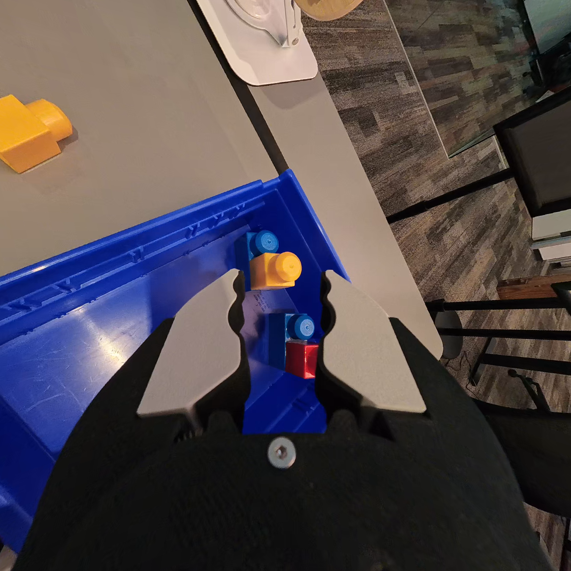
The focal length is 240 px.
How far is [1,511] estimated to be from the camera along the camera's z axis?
142 mm

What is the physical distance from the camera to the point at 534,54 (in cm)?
418.6

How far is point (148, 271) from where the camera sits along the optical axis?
234 millimetres

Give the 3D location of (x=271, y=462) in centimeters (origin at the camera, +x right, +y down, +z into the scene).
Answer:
(-0.3, 3.7, 5.0)

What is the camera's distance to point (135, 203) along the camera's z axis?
0.24 metres

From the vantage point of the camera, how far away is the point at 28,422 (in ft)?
0.62

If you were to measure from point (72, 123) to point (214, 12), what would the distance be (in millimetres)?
241

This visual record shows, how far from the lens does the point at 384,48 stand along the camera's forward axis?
185.3 cm

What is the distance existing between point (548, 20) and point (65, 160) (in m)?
7.14

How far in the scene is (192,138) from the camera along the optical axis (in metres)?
0.28

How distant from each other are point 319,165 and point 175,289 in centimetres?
28.4

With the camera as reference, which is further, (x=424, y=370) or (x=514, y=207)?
(x=514, y=207)

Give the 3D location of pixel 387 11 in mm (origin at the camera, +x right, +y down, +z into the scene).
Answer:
(824, -2217, 1938)

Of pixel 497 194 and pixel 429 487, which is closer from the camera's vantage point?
pixel 429 487

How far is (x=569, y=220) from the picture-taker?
9.177 feet

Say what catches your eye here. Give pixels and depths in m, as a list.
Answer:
- desk [139, 108]: 0.254 m
- small yellow block [272, 272]: 0.215 m

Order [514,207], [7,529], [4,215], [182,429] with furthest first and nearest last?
[514,207] > [4,215] > [7,529] > [182,429]

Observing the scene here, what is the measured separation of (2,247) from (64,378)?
0.12 metres
